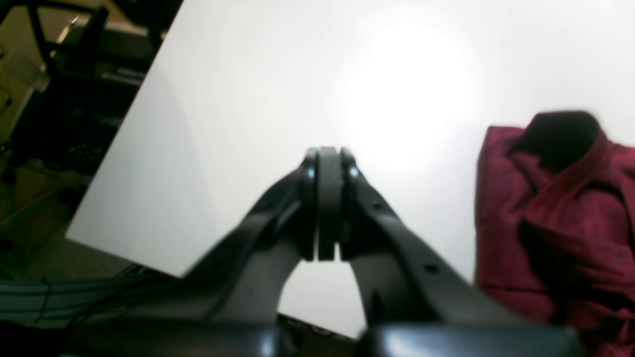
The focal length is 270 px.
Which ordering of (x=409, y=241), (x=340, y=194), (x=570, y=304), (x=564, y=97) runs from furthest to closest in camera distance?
(x=564, y=97), (x=570, y=304), (x=340, y=194), (x=409, y=241)

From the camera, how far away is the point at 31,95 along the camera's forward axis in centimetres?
80.2

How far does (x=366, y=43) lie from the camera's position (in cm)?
27.7

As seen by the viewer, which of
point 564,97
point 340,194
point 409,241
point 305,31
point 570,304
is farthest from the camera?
point 305,31

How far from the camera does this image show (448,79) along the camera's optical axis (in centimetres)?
25.2

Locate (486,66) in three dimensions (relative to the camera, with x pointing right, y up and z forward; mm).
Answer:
(153, 108, 251)

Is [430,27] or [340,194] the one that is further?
[430,27]

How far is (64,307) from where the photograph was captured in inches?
18.83

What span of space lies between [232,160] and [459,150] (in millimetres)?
205

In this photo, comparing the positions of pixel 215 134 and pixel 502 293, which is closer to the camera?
pixel 502 293

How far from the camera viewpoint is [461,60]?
25.6 centimetres

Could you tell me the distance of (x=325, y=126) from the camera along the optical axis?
25.5cm

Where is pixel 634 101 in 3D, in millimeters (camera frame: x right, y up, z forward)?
(269, 69, 226)

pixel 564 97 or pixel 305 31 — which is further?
pixel 305 31

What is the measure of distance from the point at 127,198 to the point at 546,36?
0.432 metres

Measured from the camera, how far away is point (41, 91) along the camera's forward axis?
2.680 feet

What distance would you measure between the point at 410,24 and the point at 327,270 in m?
0.257

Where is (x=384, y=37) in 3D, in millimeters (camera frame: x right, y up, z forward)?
(63, 147, 275)

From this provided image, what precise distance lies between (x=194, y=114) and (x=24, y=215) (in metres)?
1.376

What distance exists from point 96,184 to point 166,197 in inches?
3.29

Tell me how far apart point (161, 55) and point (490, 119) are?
352 millimetres

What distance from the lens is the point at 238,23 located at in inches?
12.10

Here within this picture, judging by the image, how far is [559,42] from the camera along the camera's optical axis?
24.9cm
